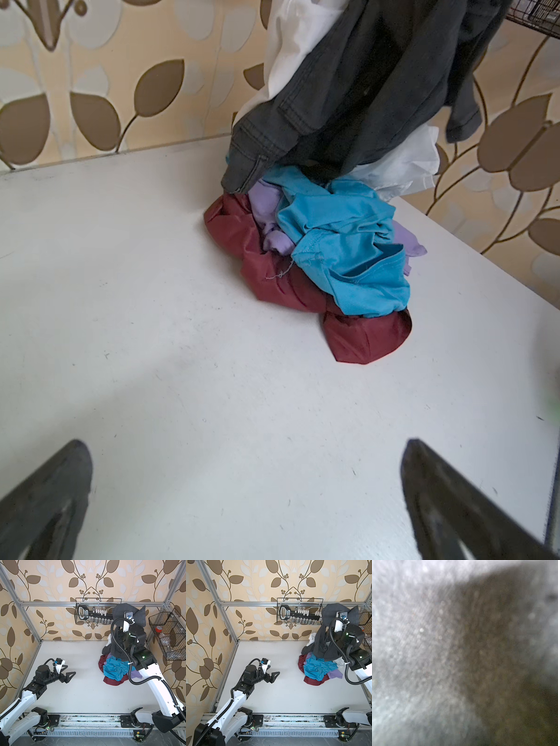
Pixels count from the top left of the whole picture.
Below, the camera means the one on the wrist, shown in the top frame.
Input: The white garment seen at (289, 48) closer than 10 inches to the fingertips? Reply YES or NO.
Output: NO
